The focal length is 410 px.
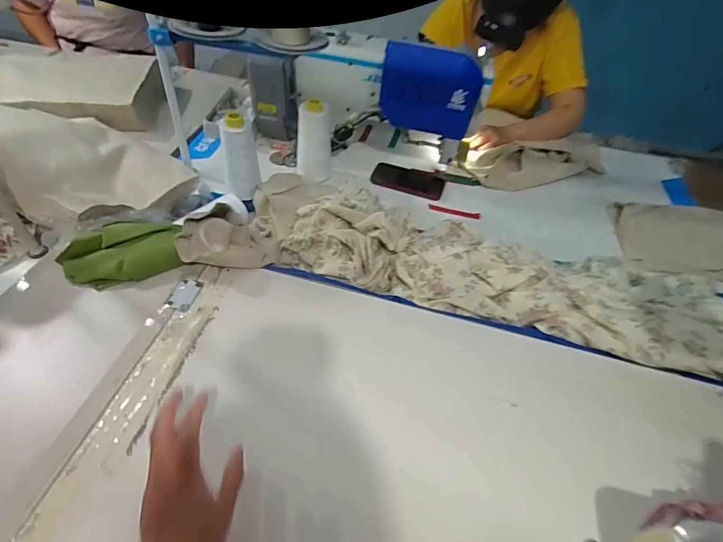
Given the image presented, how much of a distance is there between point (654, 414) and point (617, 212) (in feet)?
1.779

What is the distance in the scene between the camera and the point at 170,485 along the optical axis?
0.366 metres

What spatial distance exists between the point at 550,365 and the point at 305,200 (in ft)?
1.686

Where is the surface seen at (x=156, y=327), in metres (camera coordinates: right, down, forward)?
(-0.295, 0.081, 0.592)

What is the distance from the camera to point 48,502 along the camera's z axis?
441mm

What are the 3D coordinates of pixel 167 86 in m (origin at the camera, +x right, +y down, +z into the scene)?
(-0.370, -0.351, 0.786)

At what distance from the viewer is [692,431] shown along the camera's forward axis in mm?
550

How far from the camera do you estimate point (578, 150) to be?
106.7cm

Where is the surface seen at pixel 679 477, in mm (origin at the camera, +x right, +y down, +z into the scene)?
(391, 254, 506)

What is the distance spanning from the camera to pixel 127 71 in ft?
3.570

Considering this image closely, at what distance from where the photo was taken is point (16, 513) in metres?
0.473

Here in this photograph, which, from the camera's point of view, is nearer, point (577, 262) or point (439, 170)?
point (577, 262)

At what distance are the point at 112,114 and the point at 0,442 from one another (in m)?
0.765

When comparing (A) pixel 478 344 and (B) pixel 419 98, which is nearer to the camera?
(A) pixel 478 344

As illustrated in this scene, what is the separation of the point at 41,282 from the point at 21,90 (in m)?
0.604

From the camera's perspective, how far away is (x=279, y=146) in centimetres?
102.4

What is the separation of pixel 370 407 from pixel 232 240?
0.358 meters

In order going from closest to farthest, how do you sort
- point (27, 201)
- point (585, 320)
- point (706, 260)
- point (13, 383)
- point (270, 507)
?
point (270, 507), point (13, 383), point (585, 320), point (27, 201), point (706, 260)

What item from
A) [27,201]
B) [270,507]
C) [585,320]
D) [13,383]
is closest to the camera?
[270,507]

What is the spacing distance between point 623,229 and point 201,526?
95.3 centimetres

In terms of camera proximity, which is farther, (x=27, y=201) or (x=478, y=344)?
(x=27, y=201)

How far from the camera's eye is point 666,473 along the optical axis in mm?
513

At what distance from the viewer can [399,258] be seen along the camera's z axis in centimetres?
75.9
